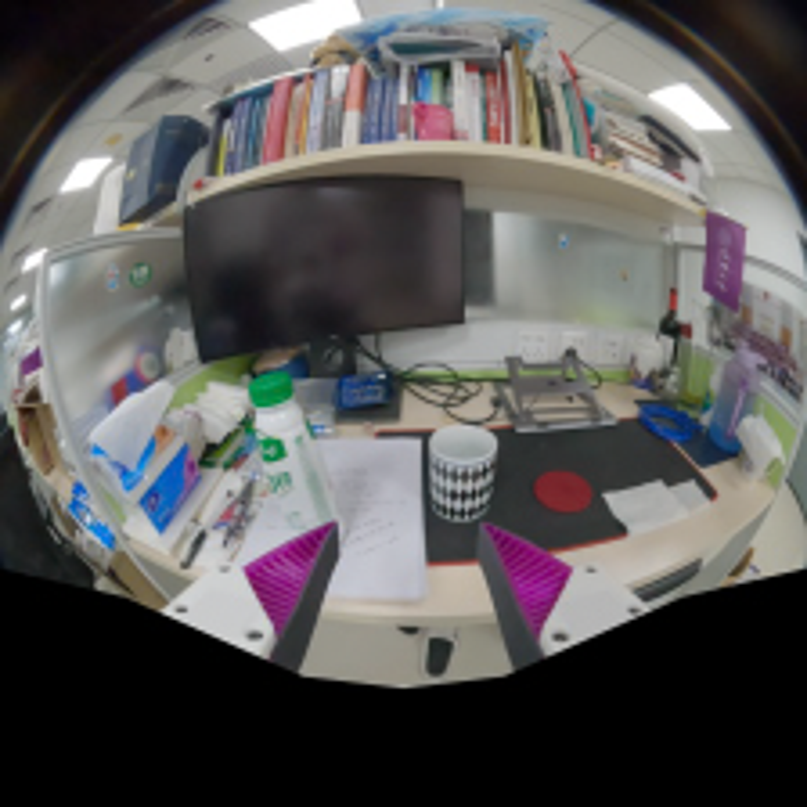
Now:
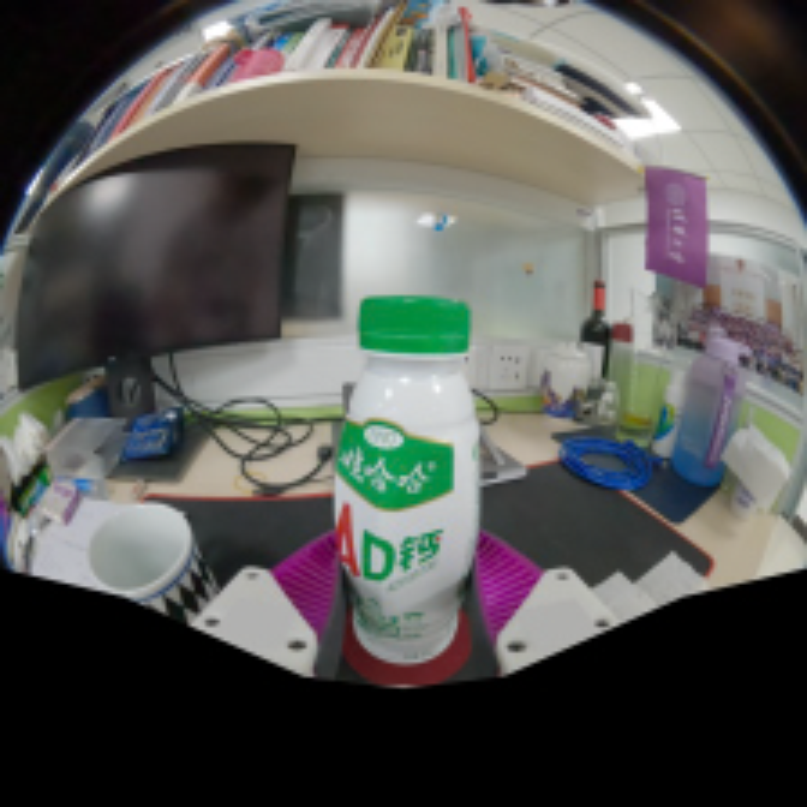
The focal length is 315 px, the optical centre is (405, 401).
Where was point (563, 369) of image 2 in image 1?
[645, 354]
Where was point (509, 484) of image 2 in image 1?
[606, 428]
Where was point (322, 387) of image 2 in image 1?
[484, 356]
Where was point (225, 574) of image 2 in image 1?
hidden
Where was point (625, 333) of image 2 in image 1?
[688, 331]
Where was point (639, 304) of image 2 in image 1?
[698, 313]
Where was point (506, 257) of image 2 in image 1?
[609, 266]
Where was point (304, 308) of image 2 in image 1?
[469, 297]
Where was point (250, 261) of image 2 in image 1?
[441, 269]
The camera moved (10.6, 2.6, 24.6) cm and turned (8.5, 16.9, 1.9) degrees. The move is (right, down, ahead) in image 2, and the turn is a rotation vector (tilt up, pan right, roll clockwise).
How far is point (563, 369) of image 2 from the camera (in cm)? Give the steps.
In image 1: (645, 354)
Lens distortion: too large to triangulate
Depth: about 50.3 cm
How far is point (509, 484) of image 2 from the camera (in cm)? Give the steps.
In image 1: (606, 428)
Lens distortion: too large to triangulate
Depth: about 35.1 cm
